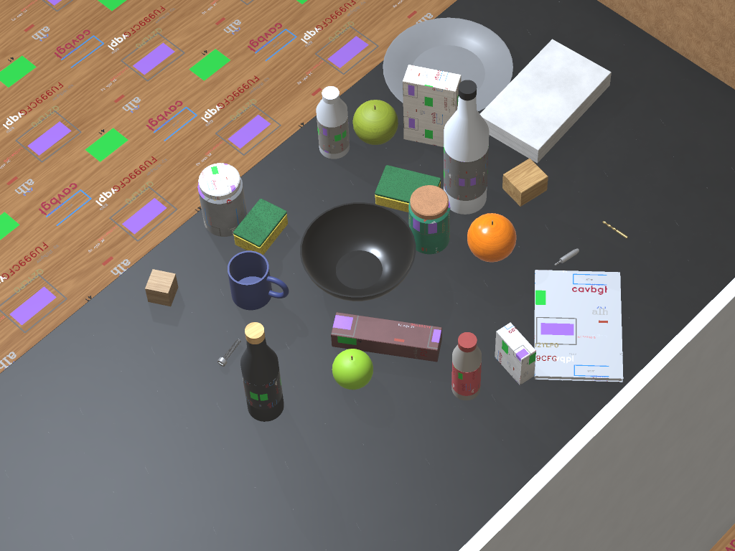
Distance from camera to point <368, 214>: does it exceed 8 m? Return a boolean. False
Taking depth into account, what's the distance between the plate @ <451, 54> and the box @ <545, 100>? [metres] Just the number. 0.22
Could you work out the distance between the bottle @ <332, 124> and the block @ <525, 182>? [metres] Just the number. 0.35
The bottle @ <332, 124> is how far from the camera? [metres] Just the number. 3.22
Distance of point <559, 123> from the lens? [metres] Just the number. 3.28
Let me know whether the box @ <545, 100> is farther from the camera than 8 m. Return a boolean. False
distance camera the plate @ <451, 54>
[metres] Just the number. 3.43
